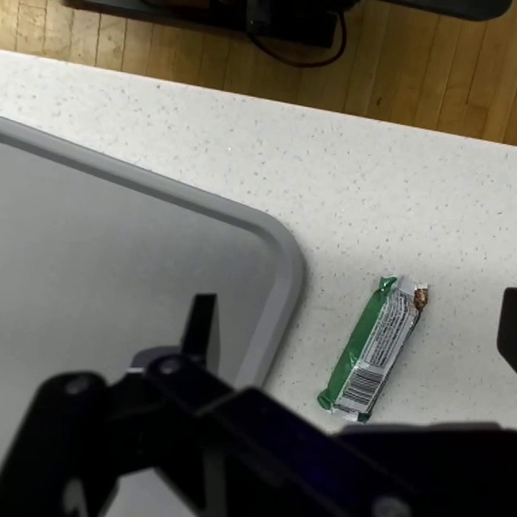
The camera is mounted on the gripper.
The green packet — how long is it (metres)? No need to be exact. 0.13 m
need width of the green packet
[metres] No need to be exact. 0.04 m
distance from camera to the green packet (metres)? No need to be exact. 0.43 m
